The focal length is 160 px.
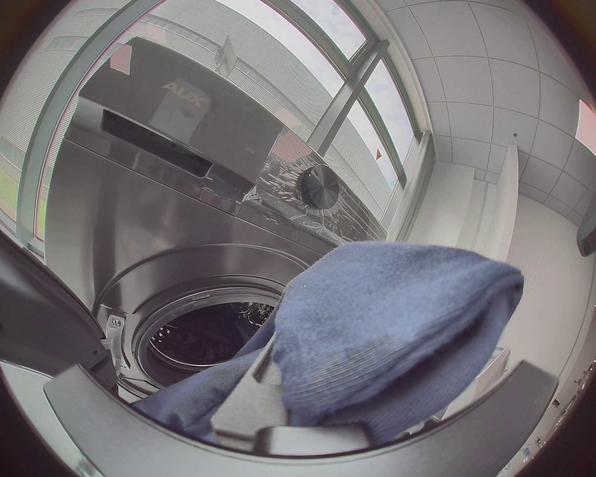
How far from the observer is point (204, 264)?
17.2 centimetres

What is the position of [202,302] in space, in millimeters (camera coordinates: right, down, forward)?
(-122, 83, 180)

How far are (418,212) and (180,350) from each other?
2817 mm

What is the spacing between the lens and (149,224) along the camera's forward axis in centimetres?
11.9

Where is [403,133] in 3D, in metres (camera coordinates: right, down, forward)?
(1.361, -1.350, 1.621)

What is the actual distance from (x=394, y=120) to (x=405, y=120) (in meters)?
0.35

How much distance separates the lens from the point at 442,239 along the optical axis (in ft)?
5.75

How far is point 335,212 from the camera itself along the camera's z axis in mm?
239

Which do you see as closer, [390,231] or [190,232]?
[190,232]

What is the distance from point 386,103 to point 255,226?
2.05 metres

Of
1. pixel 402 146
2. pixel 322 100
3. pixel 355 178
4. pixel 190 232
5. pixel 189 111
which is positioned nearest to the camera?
pixel 189 111

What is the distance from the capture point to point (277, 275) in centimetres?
24.1

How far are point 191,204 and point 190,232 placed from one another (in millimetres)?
29

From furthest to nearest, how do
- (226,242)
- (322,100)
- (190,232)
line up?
1. (322,100)
2. (226,242)
3. (190,232)

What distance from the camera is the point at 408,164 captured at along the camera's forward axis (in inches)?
71.98

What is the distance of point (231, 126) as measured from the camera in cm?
12.7

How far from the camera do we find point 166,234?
13.2cm

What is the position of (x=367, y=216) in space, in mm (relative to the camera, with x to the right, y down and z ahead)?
(138, -42, 305)

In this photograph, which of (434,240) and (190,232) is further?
(434,240)

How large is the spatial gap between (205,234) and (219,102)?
13.3 centimetres

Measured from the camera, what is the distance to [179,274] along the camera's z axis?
15.8 cm

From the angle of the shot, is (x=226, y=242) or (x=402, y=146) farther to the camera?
(x=402, y=146)

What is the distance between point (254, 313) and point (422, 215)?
8.332ft
